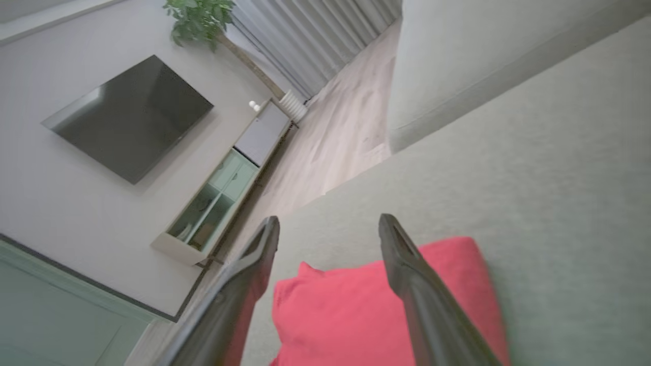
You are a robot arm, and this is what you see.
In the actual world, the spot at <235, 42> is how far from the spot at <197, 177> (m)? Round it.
2.1m

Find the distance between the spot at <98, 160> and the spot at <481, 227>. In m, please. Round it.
2.5m

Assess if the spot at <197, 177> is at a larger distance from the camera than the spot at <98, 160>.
Yes

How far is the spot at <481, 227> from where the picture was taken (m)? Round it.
0.2m

